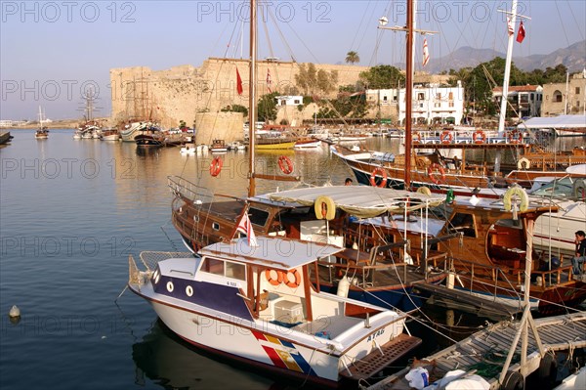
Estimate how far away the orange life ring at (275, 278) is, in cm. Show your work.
Edges: (265, 277), (282, 277)
Actual span ~ 32.7 cm
Apparent span = 282 - 265 = 17 px
Focal length ~ 590 px
Depth = focal length * actual span / apparent span = 590 * 32.7 / 17 = 1134.9 cm
